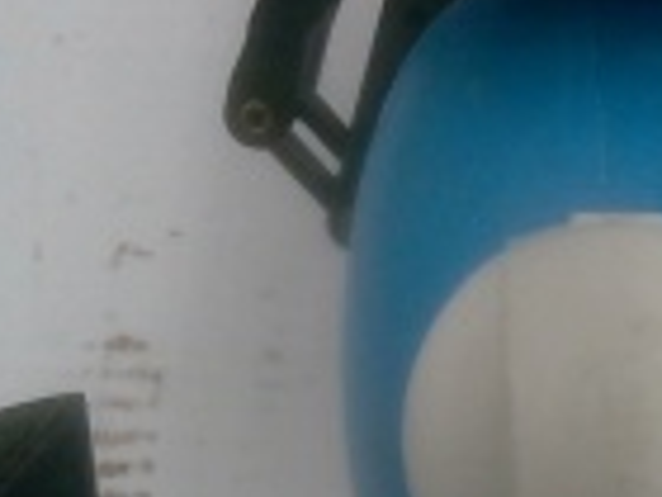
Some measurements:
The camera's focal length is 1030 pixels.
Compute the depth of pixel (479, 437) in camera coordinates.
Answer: 8.1 cm
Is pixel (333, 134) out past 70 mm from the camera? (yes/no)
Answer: Yes
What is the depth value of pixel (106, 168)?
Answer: 39.4 cm
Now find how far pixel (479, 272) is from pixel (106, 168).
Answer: 32.3 cm
